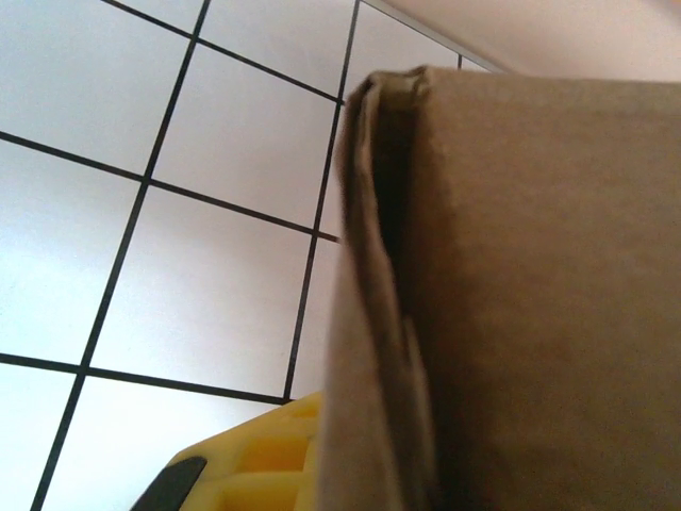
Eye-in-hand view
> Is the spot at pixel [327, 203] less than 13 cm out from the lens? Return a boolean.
false
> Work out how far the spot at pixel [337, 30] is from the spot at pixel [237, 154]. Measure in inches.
They're about 5.3 in apart.
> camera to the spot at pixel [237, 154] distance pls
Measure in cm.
Roughly 25.2 cm.
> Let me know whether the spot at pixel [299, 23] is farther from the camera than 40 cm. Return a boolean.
false
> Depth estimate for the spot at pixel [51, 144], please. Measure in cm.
I'd estimate 21.0 cm.
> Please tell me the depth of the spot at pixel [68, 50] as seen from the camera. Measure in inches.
Roughly 8.8 in from the viewpoint.
